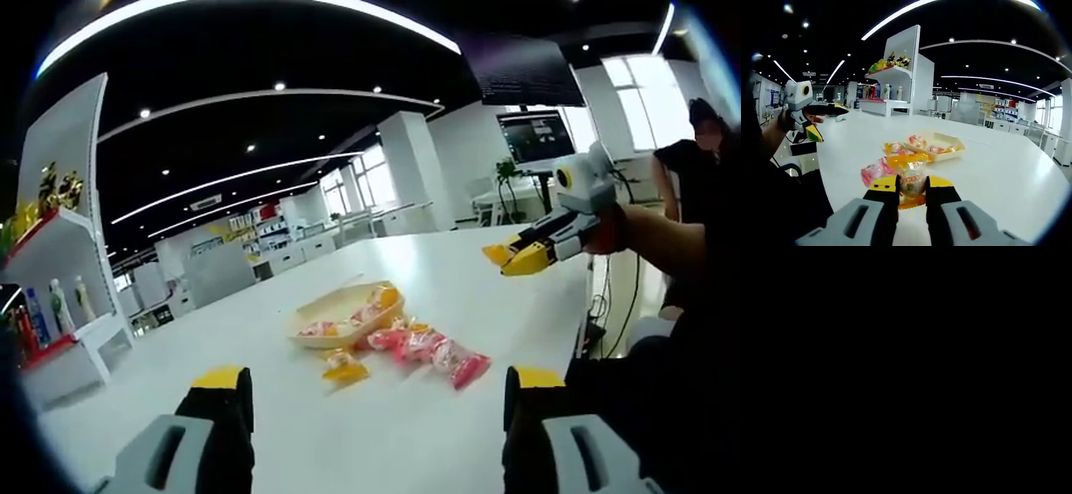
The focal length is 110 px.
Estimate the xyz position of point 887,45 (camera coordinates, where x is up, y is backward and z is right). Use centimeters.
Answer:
(134.2, -147.8, -42.9)

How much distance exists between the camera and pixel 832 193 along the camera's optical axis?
12.1 centimetres

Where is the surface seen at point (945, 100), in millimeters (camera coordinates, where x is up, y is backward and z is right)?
(569, -2545, 813)

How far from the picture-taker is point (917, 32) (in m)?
1.09

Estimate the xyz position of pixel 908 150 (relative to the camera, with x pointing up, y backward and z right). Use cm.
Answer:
(-7.6, -29.6, -1.1)

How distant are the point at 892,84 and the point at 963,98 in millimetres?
5487

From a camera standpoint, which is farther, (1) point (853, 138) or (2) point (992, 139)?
(2) point (992, 139)

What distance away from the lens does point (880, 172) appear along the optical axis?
19.2 cm

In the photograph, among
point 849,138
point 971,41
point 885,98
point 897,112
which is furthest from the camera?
point 971,41

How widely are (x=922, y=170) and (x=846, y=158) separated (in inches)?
9.56

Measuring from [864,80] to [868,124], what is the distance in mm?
5900

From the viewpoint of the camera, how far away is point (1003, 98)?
4405 mm

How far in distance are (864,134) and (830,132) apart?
0.19 m

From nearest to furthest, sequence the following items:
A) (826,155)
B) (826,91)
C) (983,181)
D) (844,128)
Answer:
(983,181) → (826,155) → (844,128) → (826,91)

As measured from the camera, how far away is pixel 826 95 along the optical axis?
4897 millimetres

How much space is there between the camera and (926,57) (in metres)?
3.44

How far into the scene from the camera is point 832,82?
501.1 centimetres

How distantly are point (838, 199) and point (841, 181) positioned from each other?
4.9 cm

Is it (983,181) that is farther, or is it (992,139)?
(992,139)

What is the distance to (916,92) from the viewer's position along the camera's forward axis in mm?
3072

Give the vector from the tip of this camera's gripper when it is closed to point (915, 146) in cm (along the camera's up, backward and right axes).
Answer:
(-1.3, -19.6, -0.3)

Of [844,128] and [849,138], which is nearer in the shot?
[849,138]

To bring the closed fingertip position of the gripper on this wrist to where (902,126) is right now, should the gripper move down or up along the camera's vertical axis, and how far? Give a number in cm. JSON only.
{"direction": "up", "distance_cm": 3.6}

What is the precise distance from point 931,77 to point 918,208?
394.0cm

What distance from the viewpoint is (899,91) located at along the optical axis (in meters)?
1.24

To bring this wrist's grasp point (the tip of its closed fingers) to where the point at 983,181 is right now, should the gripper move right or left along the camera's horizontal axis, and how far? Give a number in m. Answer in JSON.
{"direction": "right", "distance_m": 0.156}

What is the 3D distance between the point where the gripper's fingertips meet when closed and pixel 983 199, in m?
0.15
